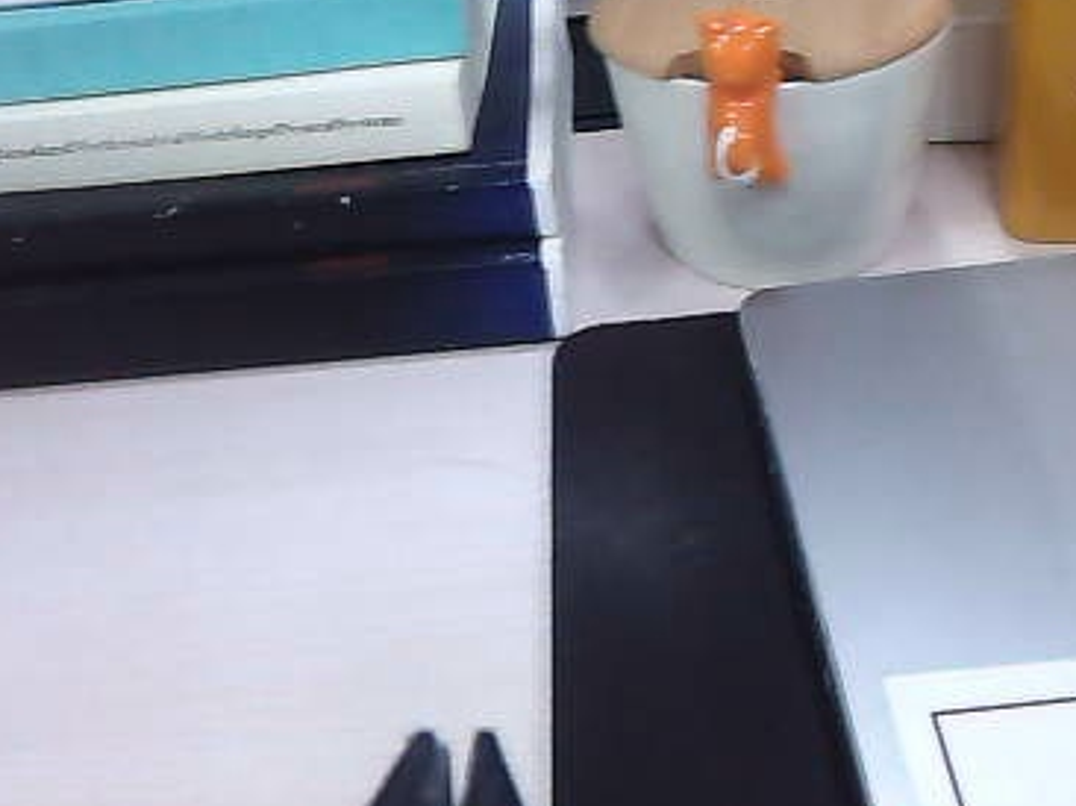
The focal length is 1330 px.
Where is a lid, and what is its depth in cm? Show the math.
Pixel: (854, 4)
Edges: (598, 5), (948, 5)
Span in pixels = 948 - 598 = 350 px
Real span ≈ 10.2 cm
Depth = focal length × real span / span in pixels = 1330 × 10.2 / 350 = 38.8 cm
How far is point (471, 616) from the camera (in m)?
0.303
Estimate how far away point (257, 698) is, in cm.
29.0
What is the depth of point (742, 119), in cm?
34.8
